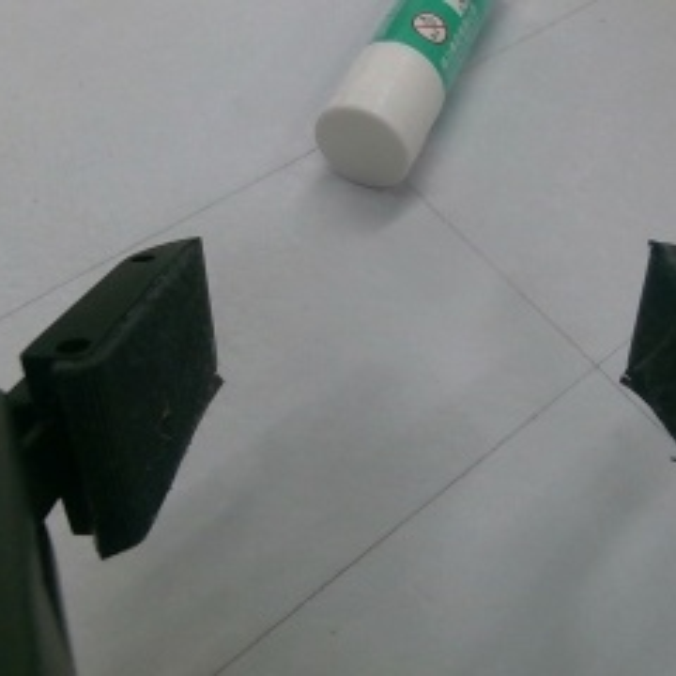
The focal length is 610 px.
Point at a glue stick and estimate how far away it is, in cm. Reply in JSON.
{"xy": [407, 77], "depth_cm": 14.8}
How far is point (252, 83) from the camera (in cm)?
18.0
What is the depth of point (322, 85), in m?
0.180
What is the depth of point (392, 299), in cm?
14.5
